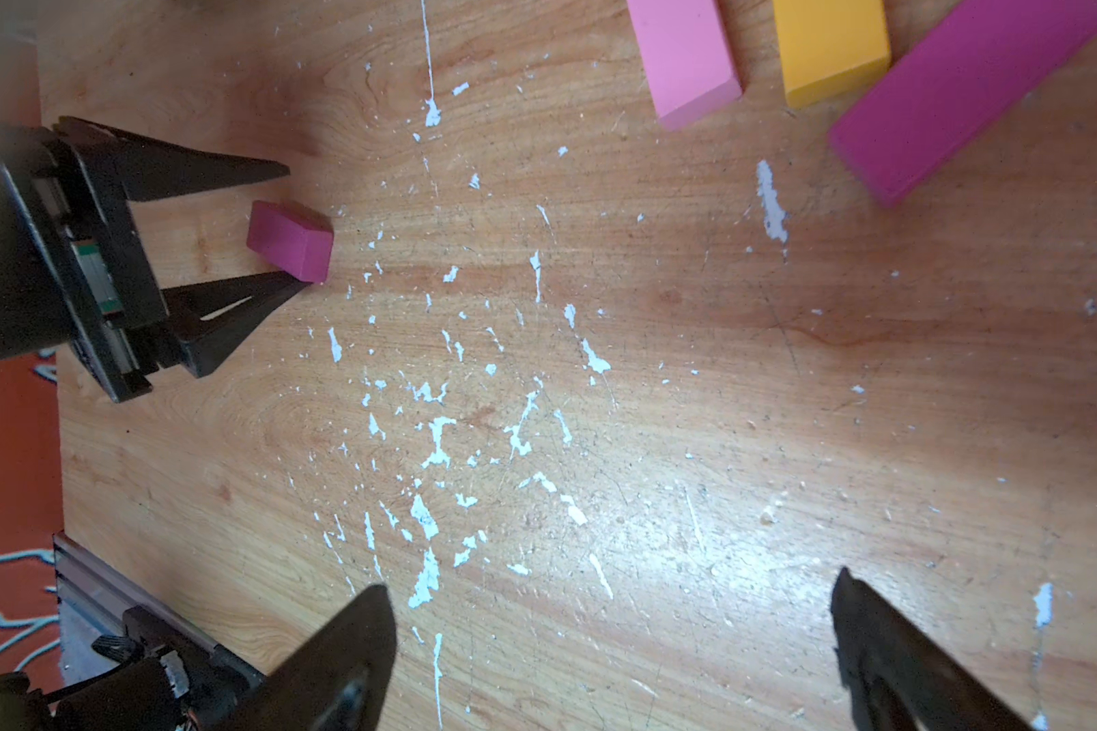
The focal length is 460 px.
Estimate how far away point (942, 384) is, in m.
0.14
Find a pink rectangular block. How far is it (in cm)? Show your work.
Location: (284, 234)
Endpoints: (275, 265), (303, 216)
Size in the image = √((303 − 275)² + (265 − 216)²) = 56 px
Real size ≈ 3.5 cm
Distance from the camera = focal length × real size ÷ size in the image = 460 × 3.5 ÷ 56 = 28.8 cm
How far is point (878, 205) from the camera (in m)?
0.15
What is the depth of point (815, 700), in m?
0.17
